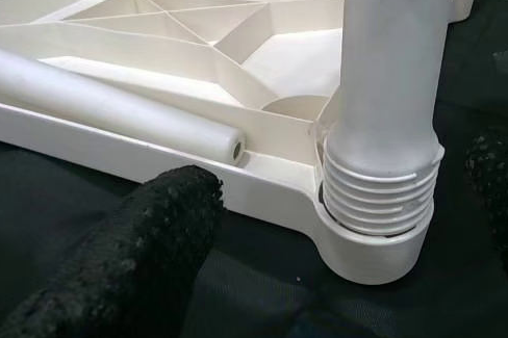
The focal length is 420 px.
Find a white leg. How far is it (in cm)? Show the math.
Location: (383, 153)
Edges: (343, 57), (439, 67)
Span in the image = √((439 − 343)² + (67 − 57)²) = 97 px
Physical span ≈ 3.5 cm
Depth = focal length × physical span ÷ span in the image = 420 × 3.5 ÷ 97 = 15.2 cm
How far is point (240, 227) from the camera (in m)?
0.239
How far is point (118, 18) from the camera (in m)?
0.355
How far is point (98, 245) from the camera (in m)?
0.063
